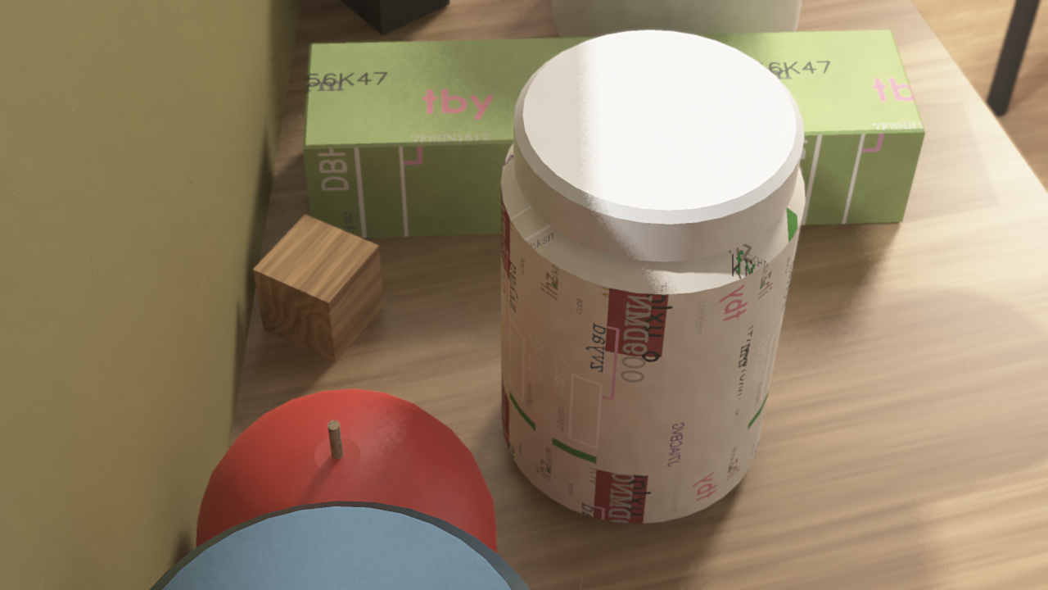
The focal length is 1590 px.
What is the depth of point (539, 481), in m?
0.40
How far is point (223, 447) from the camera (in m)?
0.41
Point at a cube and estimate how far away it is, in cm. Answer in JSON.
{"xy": [319, 288], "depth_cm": 42.2}
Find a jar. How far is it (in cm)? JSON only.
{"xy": [645, 270], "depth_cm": 33.2}
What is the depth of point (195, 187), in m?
0.37
